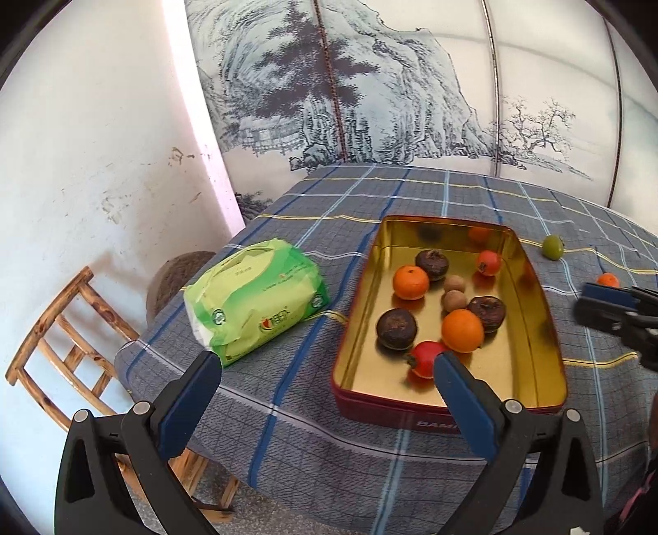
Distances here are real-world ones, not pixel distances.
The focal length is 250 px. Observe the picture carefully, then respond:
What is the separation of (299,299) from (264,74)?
0.799m

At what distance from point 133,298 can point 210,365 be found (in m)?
0.860

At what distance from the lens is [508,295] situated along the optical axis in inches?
9.38

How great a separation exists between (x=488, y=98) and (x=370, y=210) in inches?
22.17

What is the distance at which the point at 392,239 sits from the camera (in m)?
0.330

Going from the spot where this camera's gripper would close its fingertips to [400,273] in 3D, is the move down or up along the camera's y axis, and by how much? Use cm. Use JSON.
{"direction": "up", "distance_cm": 4.2}

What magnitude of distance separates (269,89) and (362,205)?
0.578 meters

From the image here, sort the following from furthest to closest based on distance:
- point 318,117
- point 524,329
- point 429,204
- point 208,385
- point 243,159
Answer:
point 243,159 → point 318,117 → point 429,204 → point 524,329 → point 208,385

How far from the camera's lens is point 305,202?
510mm

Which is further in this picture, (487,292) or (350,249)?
(350,249)

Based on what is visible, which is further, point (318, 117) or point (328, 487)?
point (318, 117)

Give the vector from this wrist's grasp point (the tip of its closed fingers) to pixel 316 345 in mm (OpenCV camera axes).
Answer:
(-9, 24, 89)

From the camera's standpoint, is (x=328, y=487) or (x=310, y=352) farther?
(x=310, y=352)

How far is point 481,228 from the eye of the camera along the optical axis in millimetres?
276

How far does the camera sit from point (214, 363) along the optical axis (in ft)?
0.323

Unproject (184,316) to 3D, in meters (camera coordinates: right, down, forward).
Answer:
(-0.188, 0.048, 0.294)

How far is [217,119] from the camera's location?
751 millimetres

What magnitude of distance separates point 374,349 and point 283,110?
0.799 metres

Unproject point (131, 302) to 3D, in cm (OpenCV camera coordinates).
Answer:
(-67.8, 7.8, 68.1)

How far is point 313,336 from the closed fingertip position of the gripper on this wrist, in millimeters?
98

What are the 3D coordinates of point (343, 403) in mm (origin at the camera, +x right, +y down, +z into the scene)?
(11, 83, 156)

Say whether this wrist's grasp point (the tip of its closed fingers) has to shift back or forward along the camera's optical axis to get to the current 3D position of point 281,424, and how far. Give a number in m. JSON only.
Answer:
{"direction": "forward", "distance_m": 0.038}

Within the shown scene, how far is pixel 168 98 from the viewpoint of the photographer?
62.2 cm

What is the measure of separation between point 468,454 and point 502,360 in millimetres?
95

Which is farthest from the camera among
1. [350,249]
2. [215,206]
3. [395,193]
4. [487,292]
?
[215,206]

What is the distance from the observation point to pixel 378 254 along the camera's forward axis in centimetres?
29.7

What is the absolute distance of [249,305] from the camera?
0.220 meters
